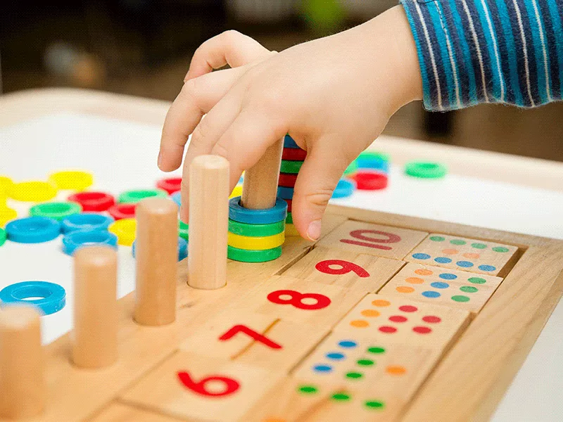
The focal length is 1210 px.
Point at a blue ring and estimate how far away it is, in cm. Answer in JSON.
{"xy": [257, 214], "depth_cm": 55.5}
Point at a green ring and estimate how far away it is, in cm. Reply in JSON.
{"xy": [253, 254], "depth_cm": 55.5}
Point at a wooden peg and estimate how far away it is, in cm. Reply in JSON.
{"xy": [207, 221], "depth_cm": 51.3}
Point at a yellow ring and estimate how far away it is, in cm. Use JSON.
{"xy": [256, 241], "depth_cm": 55.5}
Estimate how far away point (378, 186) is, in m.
0.71
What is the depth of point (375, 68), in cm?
54.1
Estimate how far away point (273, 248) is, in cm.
55.9
